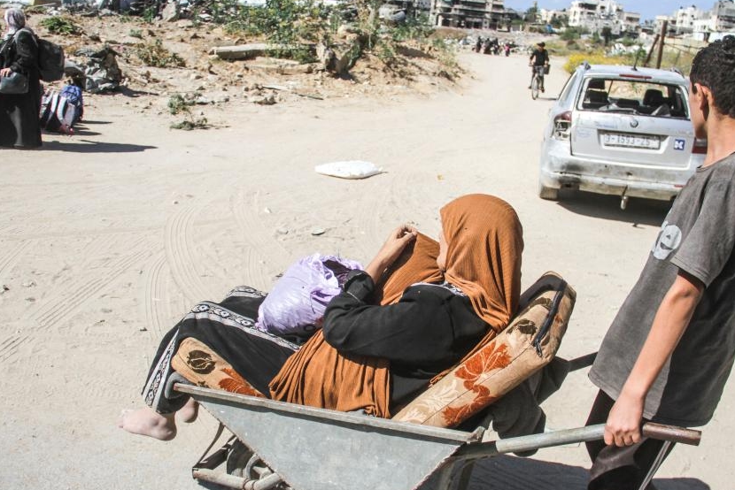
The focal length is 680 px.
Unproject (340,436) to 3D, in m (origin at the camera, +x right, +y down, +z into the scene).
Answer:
(-0.09, 0.66, 2.33)

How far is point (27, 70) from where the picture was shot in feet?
28.4

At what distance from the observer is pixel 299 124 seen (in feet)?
40.5

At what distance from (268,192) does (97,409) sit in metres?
4.28

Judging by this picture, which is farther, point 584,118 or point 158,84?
point 158,84

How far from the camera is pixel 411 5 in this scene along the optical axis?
40614 mm

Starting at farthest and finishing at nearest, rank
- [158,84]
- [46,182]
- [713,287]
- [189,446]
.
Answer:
1. [158,84]
2. [46,182]
3. [189,446]
4. [713,287]

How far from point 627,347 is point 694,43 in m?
50.1

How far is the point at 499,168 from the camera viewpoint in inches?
397

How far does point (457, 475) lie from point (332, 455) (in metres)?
0.54

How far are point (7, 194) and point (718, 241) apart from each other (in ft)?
22.3

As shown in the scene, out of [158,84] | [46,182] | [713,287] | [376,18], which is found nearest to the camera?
[713,287]

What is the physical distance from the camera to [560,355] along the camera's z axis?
4.73 metres

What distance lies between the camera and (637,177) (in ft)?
25.0

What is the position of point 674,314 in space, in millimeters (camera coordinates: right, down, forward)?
(922, 209, 2008)

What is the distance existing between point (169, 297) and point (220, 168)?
388 centimetres

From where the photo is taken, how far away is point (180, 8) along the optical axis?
79.4 feet

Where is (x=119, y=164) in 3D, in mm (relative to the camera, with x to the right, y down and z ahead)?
(-3045, -987, 8487)

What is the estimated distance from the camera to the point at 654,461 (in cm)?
230

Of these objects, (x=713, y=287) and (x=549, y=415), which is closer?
(x=713, y=287)

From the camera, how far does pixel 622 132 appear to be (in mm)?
7639

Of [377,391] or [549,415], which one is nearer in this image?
[377,391]

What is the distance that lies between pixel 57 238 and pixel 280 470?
428 cm
